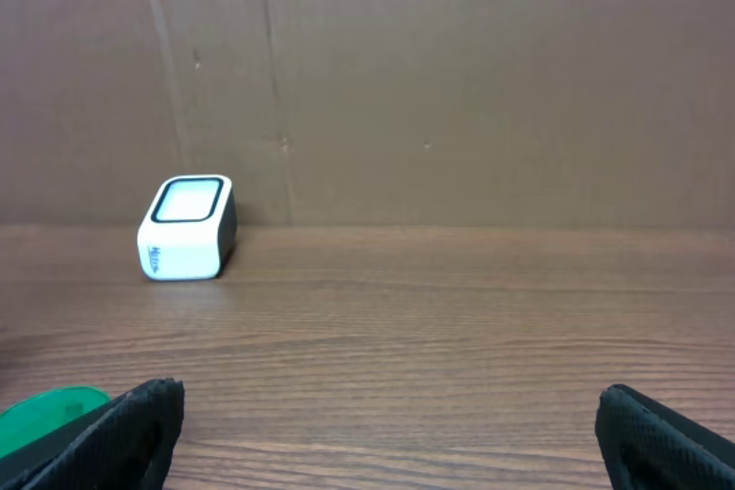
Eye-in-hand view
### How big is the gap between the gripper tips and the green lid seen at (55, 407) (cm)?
Around 22.4 cm

